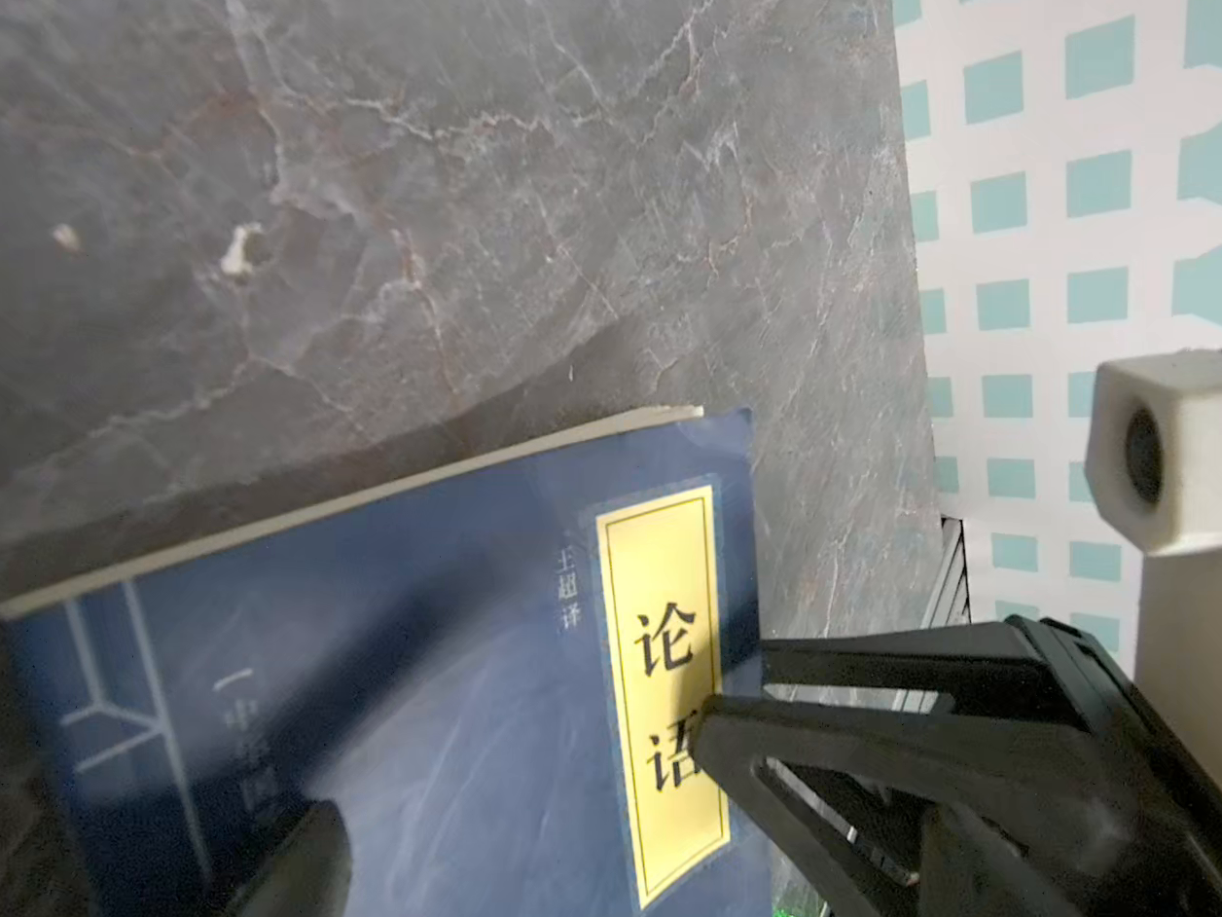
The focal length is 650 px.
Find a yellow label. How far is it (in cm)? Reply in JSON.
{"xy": [658, 535], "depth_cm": 14.6}
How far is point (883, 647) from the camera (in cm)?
16.5
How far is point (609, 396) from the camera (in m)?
0.166
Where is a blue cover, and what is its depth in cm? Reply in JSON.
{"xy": [366, 662], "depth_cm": 10.3}
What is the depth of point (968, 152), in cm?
39.8
